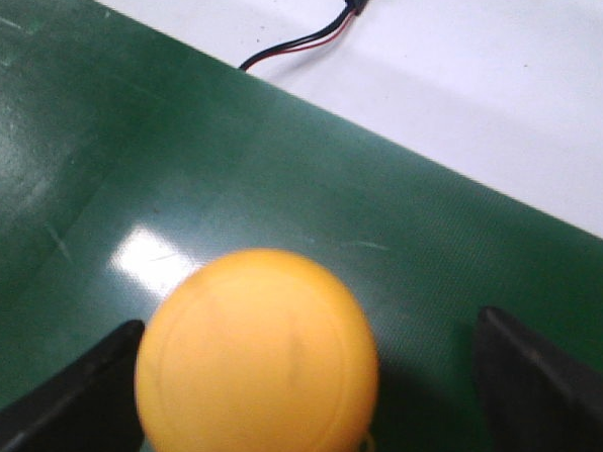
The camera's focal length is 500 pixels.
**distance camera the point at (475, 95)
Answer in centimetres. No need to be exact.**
25

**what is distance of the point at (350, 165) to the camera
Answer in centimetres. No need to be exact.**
16

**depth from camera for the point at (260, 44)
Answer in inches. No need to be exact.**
10

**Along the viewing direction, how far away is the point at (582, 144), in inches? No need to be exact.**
9

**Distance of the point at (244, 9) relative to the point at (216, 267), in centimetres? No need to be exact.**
22

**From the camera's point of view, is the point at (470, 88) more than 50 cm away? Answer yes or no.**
no

